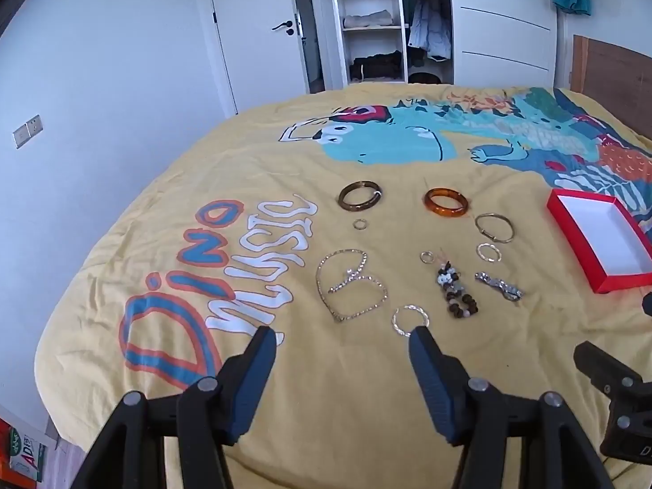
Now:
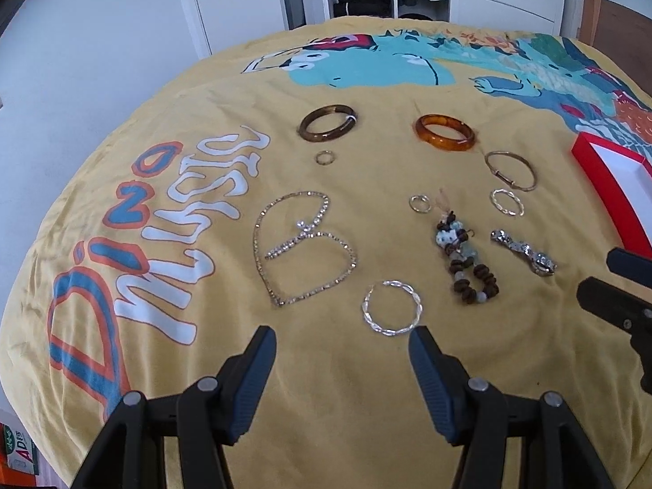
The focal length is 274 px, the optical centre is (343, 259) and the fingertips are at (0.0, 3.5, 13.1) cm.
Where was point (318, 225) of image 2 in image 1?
[361, 272]
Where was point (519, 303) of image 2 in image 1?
[493, 318]
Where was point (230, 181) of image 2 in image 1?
[293, 239]
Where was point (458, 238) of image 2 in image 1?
[451, 279]
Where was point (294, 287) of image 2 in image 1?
[348, 310]
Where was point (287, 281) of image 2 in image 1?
[343, 306]
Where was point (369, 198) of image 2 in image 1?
[393, 254]
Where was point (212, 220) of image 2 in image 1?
[288, 266]
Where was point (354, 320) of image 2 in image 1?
[387, 328]
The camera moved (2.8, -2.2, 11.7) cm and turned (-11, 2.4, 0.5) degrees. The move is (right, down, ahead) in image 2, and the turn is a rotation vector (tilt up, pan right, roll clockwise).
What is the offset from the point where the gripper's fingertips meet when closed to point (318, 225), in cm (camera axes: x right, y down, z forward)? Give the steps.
Same point in image 1: (361, 272)
Lens distortion: small
Corrected for the turn = (361, 272) rotated by (11, -2.4, -0.5) degrees = (349, 219)
Disparity in x = 349 - 318 = 31 px
Pixels from centre = 349 - 343 = 6 px
Depth = (focal length × move right - pixels from centre × move ahead) / disparity = (274 × 2.8 - 6 × 11.7) / 31 = (767.2 - 70.2) / 31 = 697 / 31 = 22.5 cm
Right of the camera = (x - centre x) × depth / focal length = (318 - 343) × 22.5 / 274 = -2.1 cm
Down from the camera = (y - centre y) × depth / focal length = (225 - 259) × 22.5 / 274 = -2.8 cm
Offset = (right, down, depth) - fingertips = (-2.1, -2.8, 22.5) - (0.0, 3.5, 13.1) = (-2.1, -6.3, 9.4) cm
Between the fingers? no
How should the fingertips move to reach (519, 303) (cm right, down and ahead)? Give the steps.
Same point in image 1: (493, 318)
Lens distortion: too large to triangulate
Estimated depth ≈ 17.0 cm
Right of the camera ≈ 13.0 cm
Down from the camera ≈ 3.3 cm
Offset = (right, down, depth) - fingertips = (13.0, 3.3, 17.0) - (0.0, 3.5, 13.1) = (13.0, -0.2, 3.9) cm
Between the fingers? no
